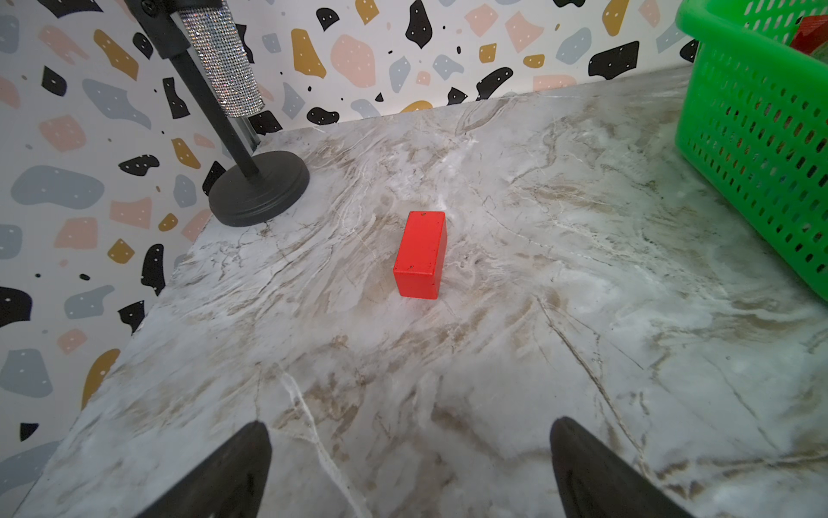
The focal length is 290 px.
If you want to line up with the basket at (751,135), is it a left or a right move?
Answer: right
Which way and how far, on each of its three axes, should the hand travel to reach the small red block at (418,266)? (in metres) Use signs: + is right and up and forward.
Answer: [0.006, 0.002, 0.111]
Along the gripper's forward direction, how far do the fingertips have left to the basket at (751,135)? (in metres)
Answer: 0.132
